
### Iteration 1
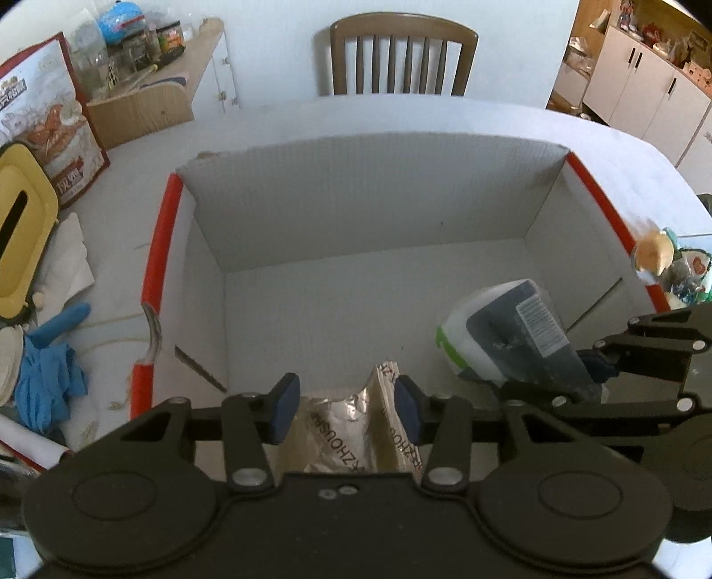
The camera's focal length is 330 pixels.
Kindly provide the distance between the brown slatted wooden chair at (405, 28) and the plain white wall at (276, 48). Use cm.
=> 39.1 centimetres

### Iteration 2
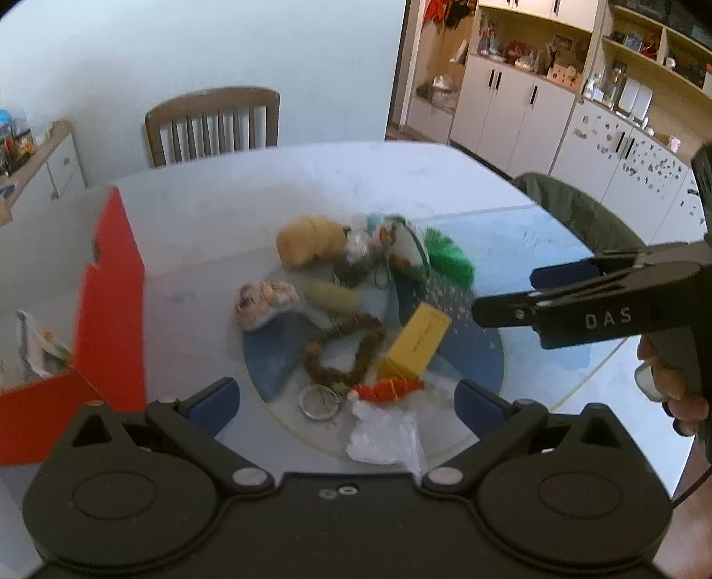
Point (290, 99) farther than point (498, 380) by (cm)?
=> 79.6 centimetres
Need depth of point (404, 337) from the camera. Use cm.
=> 25.3 centimetres
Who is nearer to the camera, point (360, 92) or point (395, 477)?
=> point (395, 477)

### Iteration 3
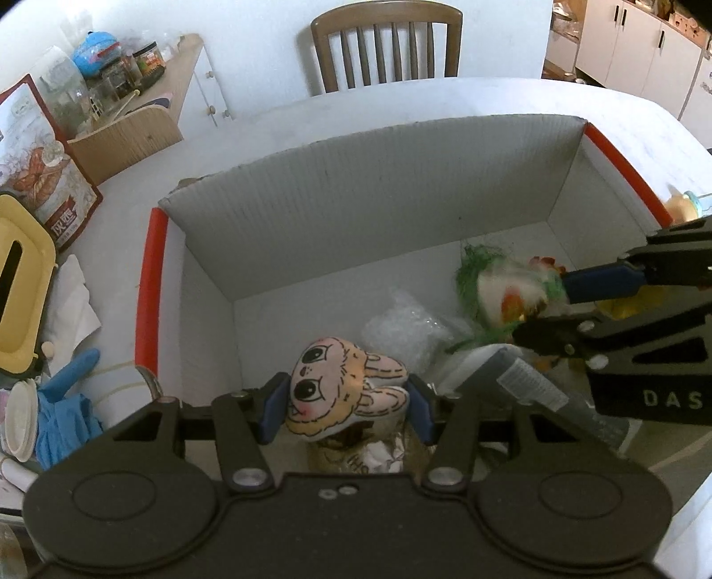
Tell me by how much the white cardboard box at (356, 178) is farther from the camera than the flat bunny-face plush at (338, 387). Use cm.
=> 4.1 centimetres
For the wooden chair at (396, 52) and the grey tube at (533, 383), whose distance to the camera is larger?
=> the wooden chair
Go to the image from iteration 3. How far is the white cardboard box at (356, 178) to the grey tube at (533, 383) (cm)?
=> 14.0 centimetres
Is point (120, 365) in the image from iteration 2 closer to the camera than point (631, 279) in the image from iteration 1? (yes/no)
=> no
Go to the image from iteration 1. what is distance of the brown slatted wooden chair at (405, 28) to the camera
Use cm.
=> 69.4 centimetres
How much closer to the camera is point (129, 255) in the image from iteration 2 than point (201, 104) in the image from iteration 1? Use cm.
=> 18.5 centimetres
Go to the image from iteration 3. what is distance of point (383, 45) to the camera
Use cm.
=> 76.1 centimetres
